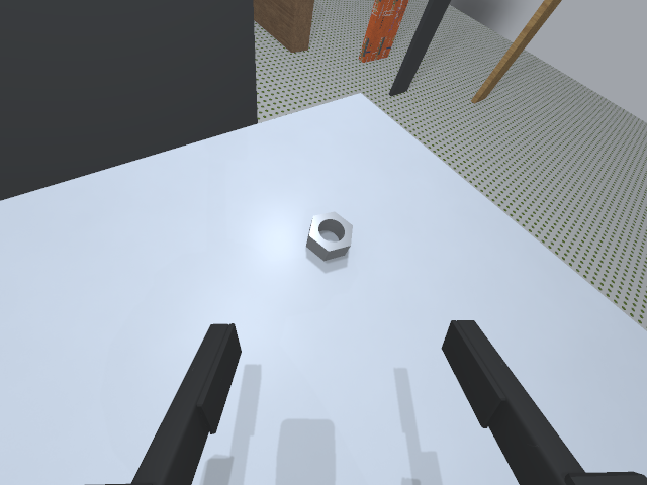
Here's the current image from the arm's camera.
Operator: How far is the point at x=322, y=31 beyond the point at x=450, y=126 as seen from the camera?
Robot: 36.5 cm
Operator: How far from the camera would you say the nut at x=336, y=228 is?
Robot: 23.6 cm
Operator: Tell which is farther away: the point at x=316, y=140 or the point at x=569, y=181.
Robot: the point at x=569, y=181
